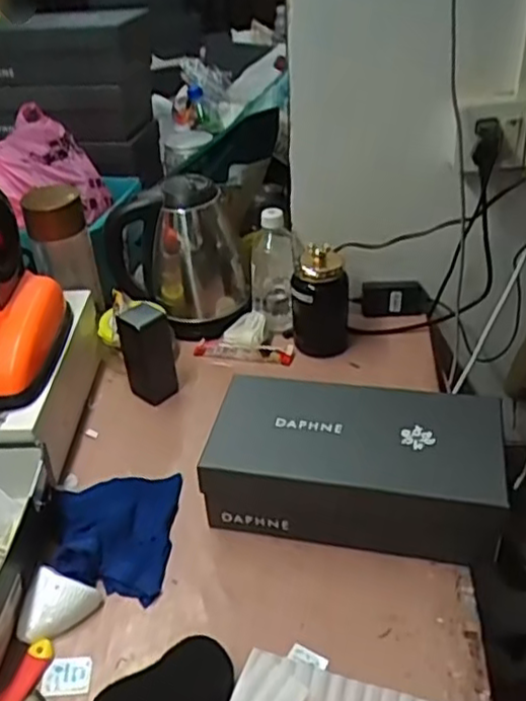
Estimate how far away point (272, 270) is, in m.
0.999
